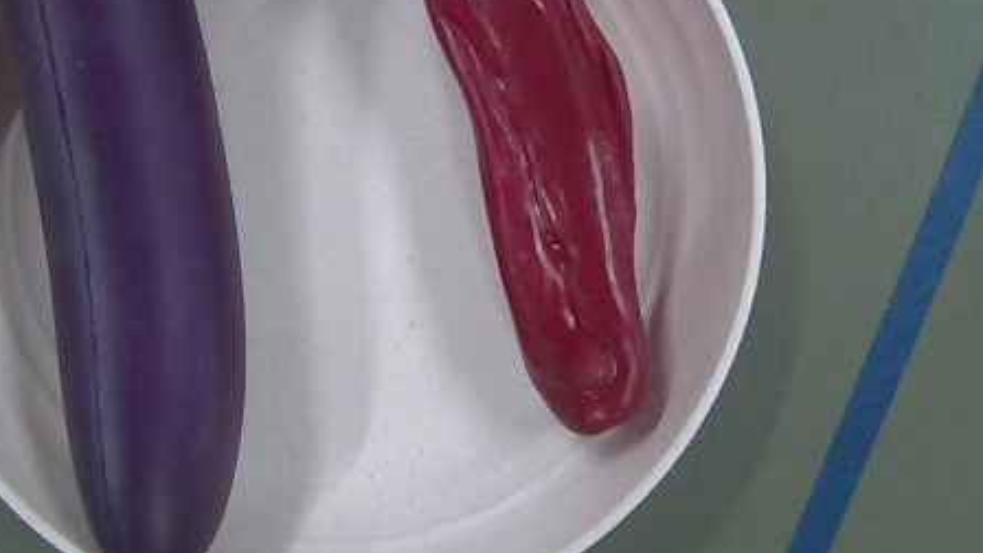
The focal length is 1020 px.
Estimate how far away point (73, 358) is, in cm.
22.3
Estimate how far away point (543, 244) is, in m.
0.232
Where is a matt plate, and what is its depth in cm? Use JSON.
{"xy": [411, 488], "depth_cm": 25.0}
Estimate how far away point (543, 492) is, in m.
0.242
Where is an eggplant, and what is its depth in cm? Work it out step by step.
Location: (121, 128)
Endpoints: (20, 96), (207, 60)
Span in pixels = √((207 - 20)² + (96 - 60)²) = 190 px
Real span ≈ 3.9 cm
Depth = focal length × real span / span in pixels = 1020 × 3.9 / 190 = 20.9 cm
